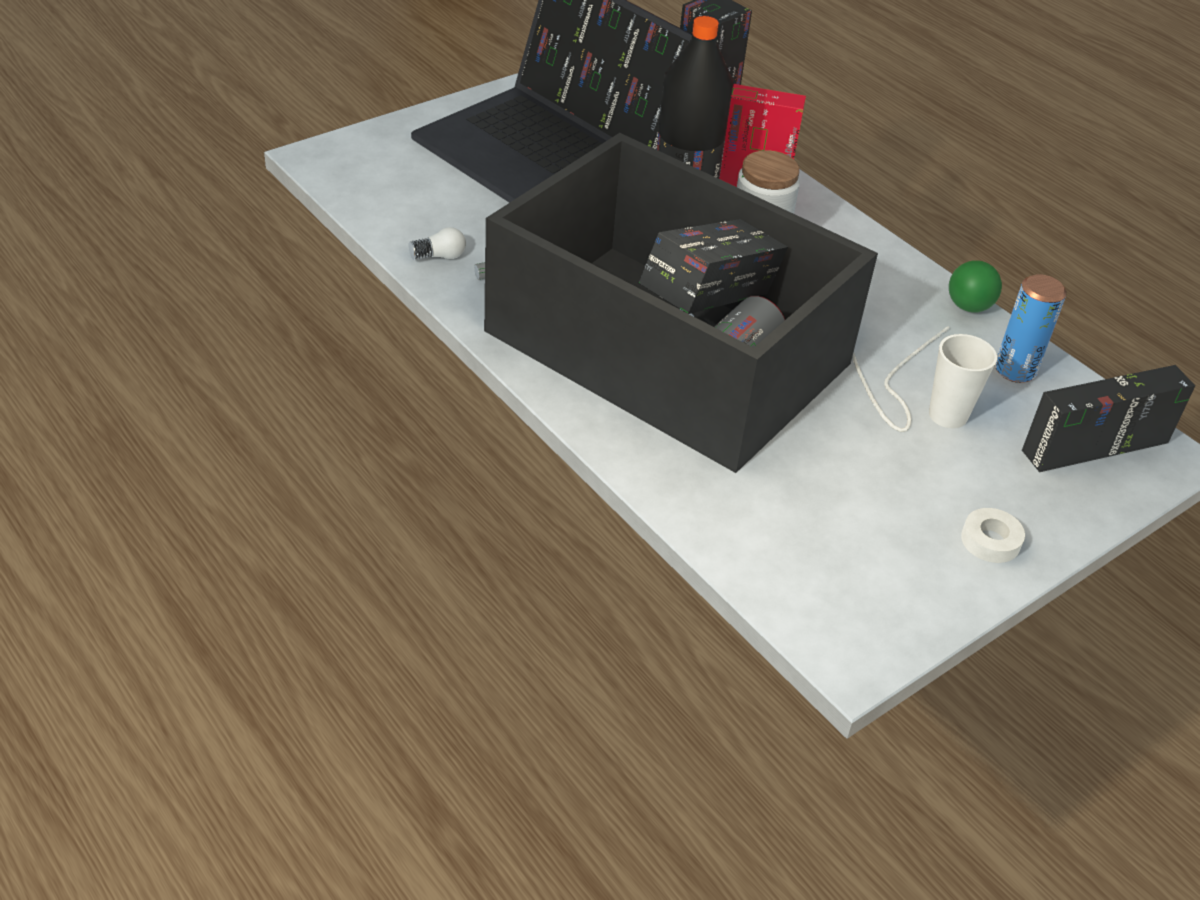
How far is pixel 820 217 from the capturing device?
2005 millimetres

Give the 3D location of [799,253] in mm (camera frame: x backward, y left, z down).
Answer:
(-1712, -241, -237)

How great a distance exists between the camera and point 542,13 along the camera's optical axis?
83.55 inches

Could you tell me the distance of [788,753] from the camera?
2.261 meters

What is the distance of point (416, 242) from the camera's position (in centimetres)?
184.3

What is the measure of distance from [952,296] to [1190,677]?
996 millimetres

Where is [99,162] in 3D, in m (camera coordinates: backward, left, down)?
(-3.331, 1.177, -0.676)

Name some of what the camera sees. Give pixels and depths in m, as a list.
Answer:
- cup (959, 378): 1.636 m

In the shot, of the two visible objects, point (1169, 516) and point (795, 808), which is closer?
point (1169, 516)

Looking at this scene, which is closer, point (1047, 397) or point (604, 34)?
point (1047, 397)

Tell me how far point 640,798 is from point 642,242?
0.869 meters

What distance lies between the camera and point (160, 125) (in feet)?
11.365

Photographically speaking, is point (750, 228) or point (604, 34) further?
point (604, 34)

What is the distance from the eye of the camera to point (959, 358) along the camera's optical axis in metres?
1.688

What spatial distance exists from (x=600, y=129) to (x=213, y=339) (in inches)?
45.48

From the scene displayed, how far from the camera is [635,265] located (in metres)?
1.887

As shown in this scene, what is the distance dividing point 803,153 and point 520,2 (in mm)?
1035

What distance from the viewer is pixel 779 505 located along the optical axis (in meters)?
1.584
